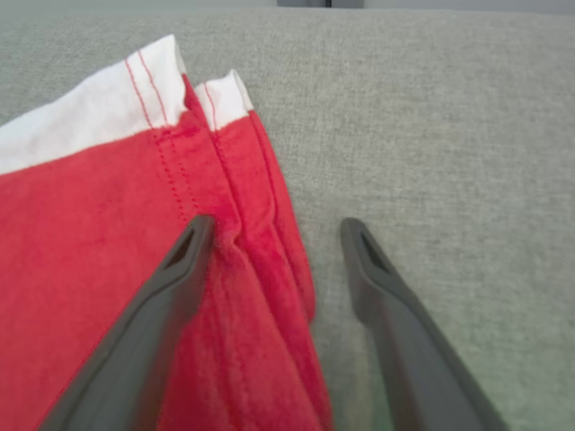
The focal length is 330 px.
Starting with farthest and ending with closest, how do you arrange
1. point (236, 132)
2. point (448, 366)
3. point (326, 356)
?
point (236, 132) → point (326, 356) → point (448, 366)

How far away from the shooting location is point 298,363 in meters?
0.08

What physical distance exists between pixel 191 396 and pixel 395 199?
0.256 feet

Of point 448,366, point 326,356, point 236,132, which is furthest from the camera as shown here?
point 236,132

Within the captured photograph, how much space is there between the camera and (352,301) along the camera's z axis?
87 millimetres

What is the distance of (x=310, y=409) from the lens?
78 millimetres

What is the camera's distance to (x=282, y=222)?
0.10 metres

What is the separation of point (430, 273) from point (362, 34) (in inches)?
3.99

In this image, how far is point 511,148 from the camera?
0.340 ft

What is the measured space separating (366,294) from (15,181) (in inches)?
4.86

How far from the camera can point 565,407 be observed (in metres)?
0.08

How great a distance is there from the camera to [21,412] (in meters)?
0.08

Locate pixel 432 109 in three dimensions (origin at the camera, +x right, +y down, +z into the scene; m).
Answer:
(0.050, -0.037, 0.112)

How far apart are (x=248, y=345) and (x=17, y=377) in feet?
0.21

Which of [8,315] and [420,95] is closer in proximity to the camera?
[8,315]

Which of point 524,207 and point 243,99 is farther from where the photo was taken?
point 243,99

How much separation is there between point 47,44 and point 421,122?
174 millimetres

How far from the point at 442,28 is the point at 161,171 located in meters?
0.13

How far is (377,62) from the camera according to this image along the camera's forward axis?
0.409ft

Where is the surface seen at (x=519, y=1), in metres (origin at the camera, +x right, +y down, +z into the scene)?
(0.258, -0.238, 0.349)

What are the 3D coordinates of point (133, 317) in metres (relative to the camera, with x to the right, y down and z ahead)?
(-0.033, 0.022, 0.069)

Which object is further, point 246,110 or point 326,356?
point 246,110

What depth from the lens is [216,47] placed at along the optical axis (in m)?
0.14
